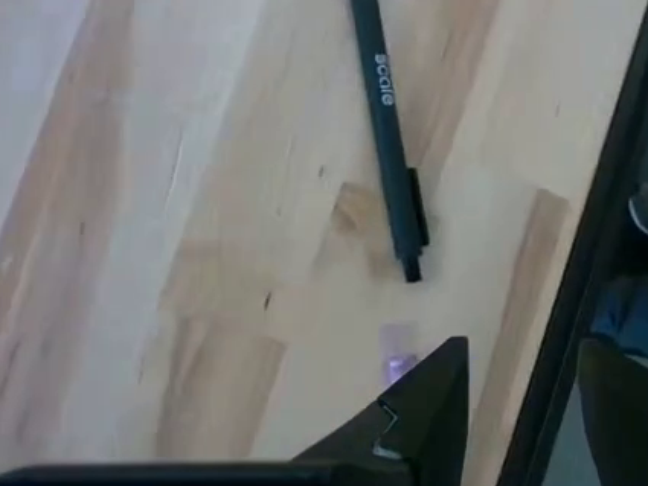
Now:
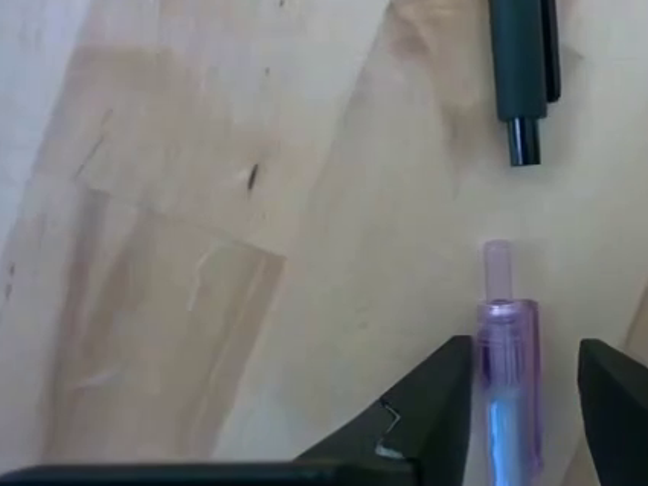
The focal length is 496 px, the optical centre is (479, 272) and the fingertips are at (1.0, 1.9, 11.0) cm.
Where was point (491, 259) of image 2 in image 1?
[392, 335]
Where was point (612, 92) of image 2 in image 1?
[459, 236]
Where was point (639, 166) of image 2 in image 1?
[479, 274]
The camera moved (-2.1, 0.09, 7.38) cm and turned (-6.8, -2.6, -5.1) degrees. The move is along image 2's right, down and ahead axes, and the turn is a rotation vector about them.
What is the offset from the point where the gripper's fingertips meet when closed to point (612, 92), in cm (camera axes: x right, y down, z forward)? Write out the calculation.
In image 1: (459, 236)
Lens distortion: small
Corrected for the turn = (459, 236) rotated by (6.8, 2.6, 5.1) degrees = (487, 175)
Disparity in x = 487 - 612 = -125 px
Pixels from centre = 487 - 479 = 8 px
Depth = (focal length · move right - pixels from centre · move ahead) / disparity = (496 · (-2.1) - 8 · 7.38) / (-125) = (-1041.6 - 59.04) / (-125) = -1100.64 / (-125) = 8.8 cm
Right of the camera = (x - centre x) · depth / focal length = (612 - 479) · 8.8 / 496 = 2.4 cm
Down from the camera = (y - centre y) · depth / focal length = (92 - 272) · 8.8 / 496 = -3.2 cm
Offset = (right, down, depth) - fingertips = (2.4, -3.2, 8.8) - (1.0, 1.9, 11.0) = (1.4, -5.1, -2.2) cm
If I closed now, would that point be between the fingertips? no
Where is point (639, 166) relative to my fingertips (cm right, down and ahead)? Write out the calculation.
In image 1: (479, 274)
Lens distortion: small
Corrected for the turn = (479, 274) rotated by (6.8, 2.6, 5.1) degrees = (504, 216)
Disparity in x = 504 - 639 = -135 px
Pixels from centre = 504 - 479 = 25 px
Depth = (focal length · move right - pixels from centre · move ahead) / disparity = (496 · (-2.1) - 25 · 7.38) / (-135) = (-1041.6 - 184.5) / (-135) = -1226.1 / (-135) = 9.1 cm
Right of the camera = (x - centre x) · depth / focal length = (639 - 479) · 9.1 / 496 = 2.9 cm
Down from the camera = (y - centre y) · depth / focal length = (166 - 272) · 9.1 / 496 = -1.9 cm
Offset = (right, down, depth) - fingertips = (2.9, -1.9, 9.1) - (1.0, 1.9, 11.0) = (1.9, -3.8, -1.9) cm
If I closed now, would that point be between the fingertips? no
